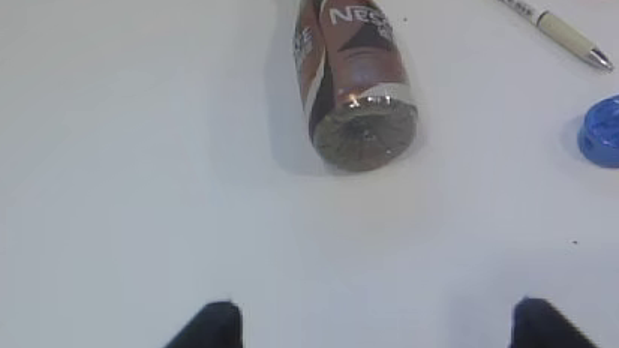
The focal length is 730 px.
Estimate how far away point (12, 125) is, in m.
0.419
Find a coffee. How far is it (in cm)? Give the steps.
Pixel: (348, 62)
Edge pixels: (294, 64), (397, 46)
Size in pixels = √((397 − 294)² + (64 − 46)²) = 105 px
Actual size ≈ 5.6 cm
Distance = focal length × actual size ÷ size in pixels = 730 × 5.6 ÷ 105 = 38.9 cm
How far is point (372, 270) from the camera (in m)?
0.367
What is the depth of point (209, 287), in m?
0.362
